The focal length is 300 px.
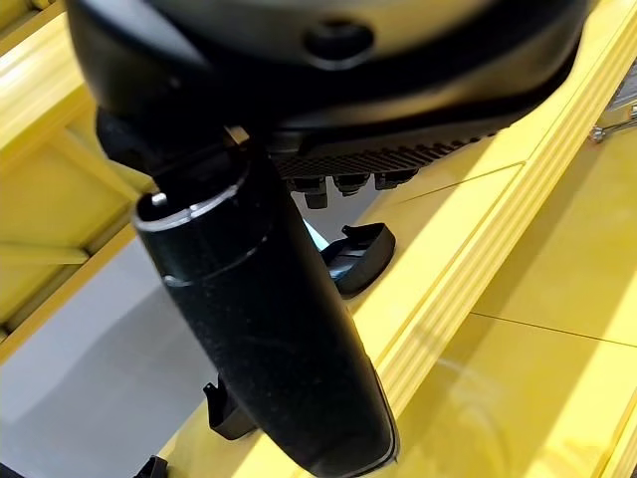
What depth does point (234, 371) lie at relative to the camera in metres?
0.068

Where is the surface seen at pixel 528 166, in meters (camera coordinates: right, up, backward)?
(0.265, 0.102, -0.378)

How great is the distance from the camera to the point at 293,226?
0.066 metres

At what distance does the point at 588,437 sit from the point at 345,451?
58.8cm

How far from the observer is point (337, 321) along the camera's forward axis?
73mm

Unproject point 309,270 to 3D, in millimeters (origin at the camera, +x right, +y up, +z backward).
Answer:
(-2, -5, -68)

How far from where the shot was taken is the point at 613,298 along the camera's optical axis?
1.835 ft

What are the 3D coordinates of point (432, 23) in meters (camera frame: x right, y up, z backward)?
(0.017, 0.034, -0.045)

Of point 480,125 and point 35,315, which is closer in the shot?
point 480,125

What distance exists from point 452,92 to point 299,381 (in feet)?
0.222

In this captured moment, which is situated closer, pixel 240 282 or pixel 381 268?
pixel 240 282

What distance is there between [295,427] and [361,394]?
0.019m

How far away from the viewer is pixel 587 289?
0.607 m

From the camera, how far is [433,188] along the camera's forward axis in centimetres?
53.3

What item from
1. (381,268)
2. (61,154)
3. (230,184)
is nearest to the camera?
(230,184)

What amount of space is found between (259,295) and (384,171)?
47 millimetres

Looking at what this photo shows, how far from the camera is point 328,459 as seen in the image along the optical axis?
0.086 meters

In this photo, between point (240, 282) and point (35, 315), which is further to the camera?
point (35, 315)

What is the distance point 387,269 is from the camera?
44.9 cm

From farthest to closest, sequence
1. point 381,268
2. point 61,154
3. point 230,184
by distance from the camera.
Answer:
1. point 381,268
2. point 61,154
3. point 230,184

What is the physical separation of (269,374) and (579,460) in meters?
0.615

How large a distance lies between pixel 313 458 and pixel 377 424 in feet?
0.067

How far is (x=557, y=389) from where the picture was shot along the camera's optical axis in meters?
0.524
